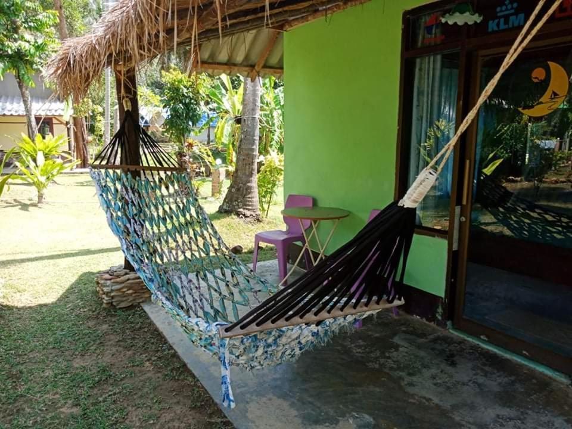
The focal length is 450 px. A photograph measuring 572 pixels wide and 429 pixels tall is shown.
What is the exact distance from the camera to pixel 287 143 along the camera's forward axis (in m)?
4.84

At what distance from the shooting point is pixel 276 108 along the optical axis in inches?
382

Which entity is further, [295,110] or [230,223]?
[230,223]

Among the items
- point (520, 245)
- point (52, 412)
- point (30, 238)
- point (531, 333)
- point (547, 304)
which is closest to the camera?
point (52, 412)

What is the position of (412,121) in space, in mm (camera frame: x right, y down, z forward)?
(930, -688, 3332)

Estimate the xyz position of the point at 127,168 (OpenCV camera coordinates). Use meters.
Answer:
(-1.28, -0.37, 3.63)

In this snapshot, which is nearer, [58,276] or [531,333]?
[531,333]

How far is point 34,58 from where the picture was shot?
10828 mm

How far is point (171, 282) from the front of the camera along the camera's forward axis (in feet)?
9.68

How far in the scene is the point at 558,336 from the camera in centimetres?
291

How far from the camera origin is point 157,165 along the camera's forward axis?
12.5ft

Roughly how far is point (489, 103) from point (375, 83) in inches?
43.5

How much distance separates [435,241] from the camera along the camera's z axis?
10.4 ft

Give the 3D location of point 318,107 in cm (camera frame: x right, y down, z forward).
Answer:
(31, -102, 430)

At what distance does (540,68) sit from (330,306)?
115 inches

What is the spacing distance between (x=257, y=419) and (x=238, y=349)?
1.55 ft

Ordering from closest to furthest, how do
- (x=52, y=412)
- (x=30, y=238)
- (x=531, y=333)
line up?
1. (x=52, y=412)
2. (x=531, y=333)
3. (x=30, y=238)

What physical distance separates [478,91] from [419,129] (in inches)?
21.5

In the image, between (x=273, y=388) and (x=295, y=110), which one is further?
(x=295, y=110)

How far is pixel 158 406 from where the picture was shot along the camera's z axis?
241 centimetres

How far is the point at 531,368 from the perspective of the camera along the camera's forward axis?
2.57 m

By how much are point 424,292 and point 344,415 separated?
4.51ft

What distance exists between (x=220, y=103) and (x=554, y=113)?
7.20m
